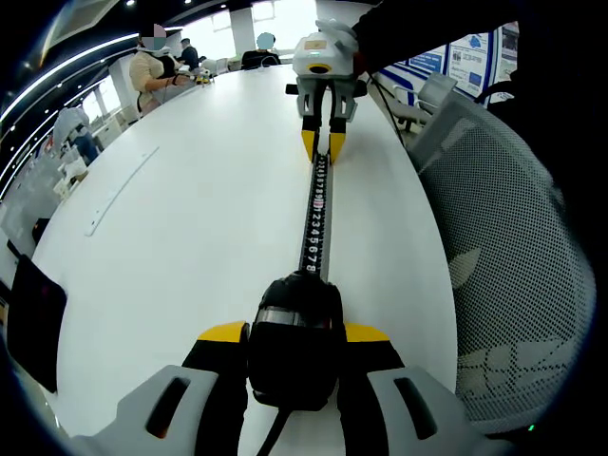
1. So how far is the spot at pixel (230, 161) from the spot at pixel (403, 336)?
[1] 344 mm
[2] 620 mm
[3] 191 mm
1
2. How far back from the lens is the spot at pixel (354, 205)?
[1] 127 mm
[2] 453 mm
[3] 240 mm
3
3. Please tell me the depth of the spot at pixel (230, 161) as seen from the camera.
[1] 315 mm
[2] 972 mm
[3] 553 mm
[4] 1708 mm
1
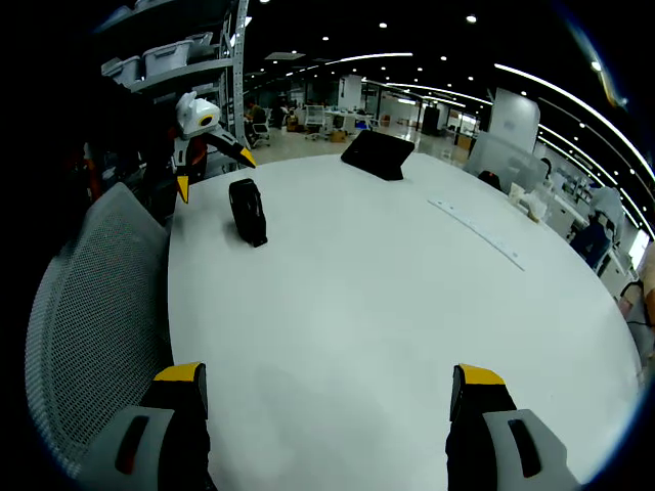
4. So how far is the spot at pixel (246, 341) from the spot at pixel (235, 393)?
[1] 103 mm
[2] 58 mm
2
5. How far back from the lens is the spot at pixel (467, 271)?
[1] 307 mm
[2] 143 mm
1
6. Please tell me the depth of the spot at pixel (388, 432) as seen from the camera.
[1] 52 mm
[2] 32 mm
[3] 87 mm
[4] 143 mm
4
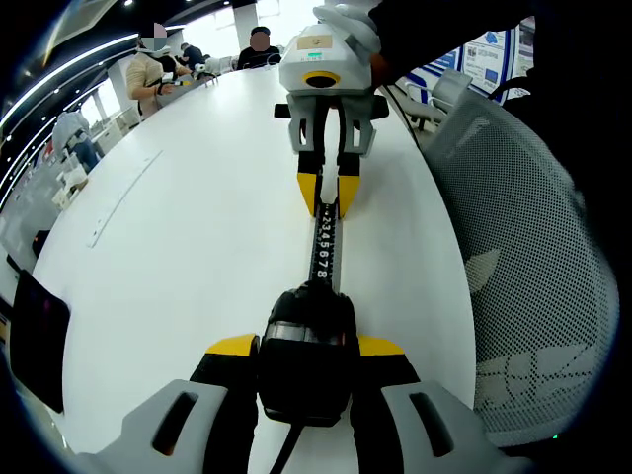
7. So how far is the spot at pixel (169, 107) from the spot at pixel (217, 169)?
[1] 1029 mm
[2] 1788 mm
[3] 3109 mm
1
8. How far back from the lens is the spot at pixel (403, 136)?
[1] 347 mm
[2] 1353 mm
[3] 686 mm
1
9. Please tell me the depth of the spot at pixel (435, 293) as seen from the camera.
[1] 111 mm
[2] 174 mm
2
